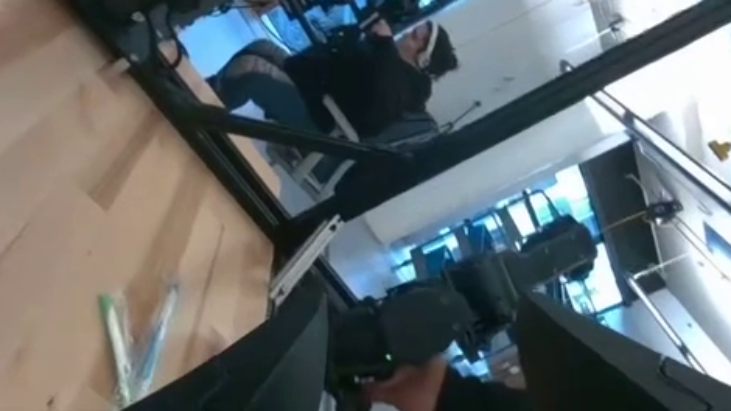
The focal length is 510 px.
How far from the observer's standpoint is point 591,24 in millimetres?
4368

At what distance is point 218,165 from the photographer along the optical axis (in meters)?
0.682

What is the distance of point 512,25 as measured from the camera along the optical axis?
439.2 centimetres

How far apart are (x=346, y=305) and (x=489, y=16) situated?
4.117 m

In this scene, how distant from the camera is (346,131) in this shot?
7.423 feet

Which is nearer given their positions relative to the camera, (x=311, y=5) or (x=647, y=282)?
(x=311, y=5)

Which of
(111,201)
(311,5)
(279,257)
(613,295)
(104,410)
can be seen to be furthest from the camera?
(613,295)

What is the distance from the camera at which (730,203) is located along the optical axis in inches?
103.94

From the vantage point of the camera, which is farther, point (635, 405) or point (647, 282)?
point (647, 282)

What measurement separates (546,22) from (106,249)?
15.201ft

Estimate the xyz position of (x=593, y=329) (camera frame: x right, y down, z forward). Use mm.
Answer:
(38, 21, 82)

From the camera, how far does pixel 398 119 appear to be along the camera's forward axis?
2275 millimetres

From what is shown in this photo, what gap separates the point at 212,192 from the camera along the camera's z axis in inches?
25.68

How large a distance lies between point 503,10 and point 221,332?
14.601 feet

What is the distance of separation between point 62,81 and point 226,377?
519 mm

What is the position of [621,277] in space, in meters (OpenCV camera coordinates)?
(2.510, 0.710, 4.809)

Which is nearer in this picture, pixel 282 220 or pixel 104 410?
pixel 104 410

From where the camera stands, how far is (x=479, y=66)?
4491 mm

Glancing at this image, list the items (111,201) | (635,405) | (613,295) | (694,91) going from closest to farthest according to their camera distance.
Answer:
(635,405)
(111,201)
(694,91)
(613,295)

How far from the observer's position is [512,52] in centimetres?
444.9

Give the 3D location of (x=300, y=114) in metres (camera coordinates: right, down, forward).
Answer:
(-0.287, -0.406, 2.293)

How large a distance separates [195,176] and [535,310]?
595mm

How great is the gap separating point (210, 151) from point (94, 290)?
30.5 cm
